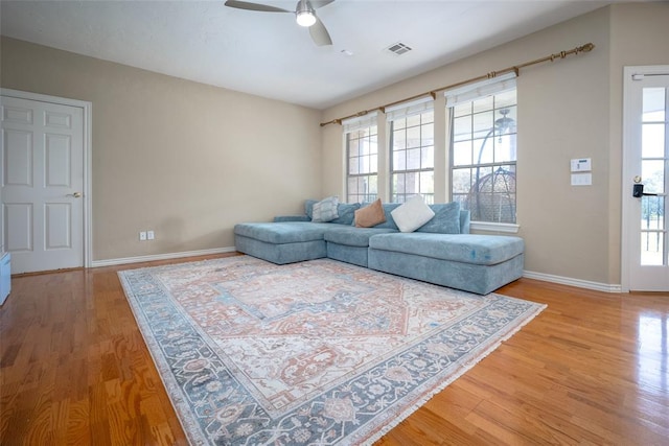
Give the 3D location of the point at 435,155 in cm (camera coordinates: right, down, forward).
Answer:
(143, -96, 425)

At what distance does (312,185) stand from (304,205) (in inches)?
18.5

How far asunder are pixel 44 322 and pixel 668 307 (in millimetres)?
4804

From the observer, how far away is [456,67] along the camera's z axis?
394 centimetres

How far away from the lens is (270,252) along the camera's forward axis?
411 centimetres

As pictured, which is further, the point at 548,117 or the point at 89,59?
the point at 89,59

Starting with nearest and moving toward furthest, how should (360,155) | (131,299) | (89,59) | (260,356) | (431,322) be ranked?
(260,356) < (431,322) < (131,299) < (89,59) < (360,155)

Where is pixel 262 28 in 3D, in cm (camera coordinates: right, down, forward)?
(-75, -205, 317)

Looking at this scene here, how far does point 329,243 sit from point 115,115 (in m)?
3.38

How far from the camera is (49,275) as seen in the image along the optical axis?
3494mm

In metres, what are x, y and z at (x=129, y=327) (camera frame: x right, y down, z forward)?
(-1.42, 0.72, 2.07)

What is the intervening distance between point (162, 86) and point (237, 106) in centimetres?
112

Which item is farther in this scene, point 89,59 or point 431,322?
point 89,59

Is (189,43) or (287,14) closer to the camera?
(287,14)

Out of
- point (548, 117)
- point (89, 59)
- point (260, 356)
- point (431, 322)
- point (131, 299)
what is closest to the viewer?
point (260, 356)

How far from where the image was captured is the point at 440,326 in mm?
2059

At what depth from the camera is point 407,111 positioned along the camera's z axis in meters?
4.58

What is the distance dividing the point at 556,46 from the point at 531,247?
2.13 m

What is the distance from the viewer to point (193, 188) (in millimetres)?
4699

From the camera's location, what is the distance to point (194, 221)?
4.73m

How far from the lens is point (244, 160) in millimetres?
5199

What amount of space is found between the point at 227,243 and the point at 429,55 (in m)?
4.10

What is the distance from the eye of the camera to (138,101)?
419 cm
